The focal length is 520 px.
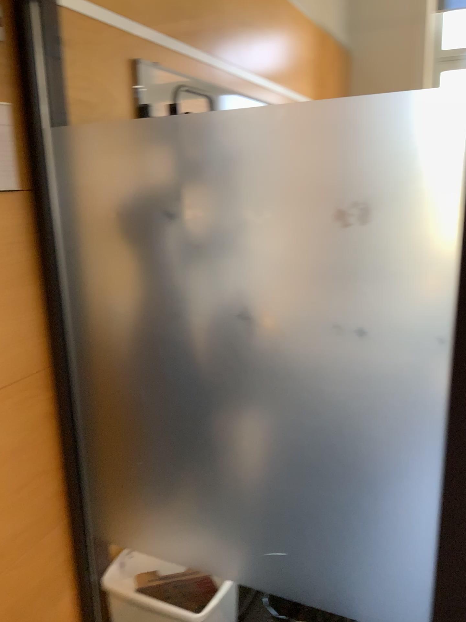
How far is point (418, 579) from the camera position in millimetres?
1211

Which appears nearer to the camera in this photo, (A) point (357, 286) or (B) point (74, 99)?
(A) point (357, 286)

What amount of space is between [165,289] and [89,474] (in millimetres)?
691

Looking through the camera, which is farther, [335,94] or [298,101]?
[335,94]

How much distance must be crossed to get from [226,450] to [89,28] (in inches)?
52.2

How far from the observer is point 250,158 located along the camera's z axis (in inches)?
45.3

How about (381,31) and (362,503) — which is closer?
(362,503)

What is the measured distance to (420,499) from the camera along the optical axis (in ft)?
3.80

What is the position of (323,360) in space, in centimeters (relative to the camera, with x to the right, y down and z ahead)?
(21, 11, 119)

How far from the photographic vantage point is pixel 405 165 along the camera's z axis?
3.41 ft

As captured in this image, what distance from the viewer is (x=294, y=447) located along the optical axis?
1306 millimetres

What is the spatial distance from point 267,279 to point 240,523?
680mm

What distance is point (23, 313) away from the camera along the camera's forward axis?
1.44 metres

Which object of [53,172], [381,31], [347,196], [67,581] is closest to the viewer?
[347,196]

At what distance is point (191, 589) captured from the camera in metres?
1.79

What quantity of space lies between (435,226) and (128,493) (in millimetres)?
1150

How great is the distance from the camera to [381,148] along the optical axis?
1046 millimetres

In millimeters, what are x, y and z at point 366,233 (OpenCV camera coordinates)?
(281, -163, 1094)

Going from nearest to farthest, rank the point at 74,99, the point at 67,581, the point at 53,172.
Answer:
the point at 53,172, the point at 74,99, the point at 67,581

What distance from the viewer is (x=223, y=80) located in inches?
91.3

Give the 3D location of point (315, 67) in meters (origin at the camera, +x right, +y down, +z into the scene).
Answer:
(0.51, -1.49, 3.18)

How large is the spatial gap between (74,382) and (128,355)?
0.67 feet

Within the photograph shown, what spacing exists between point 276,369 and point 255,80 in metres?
1.88
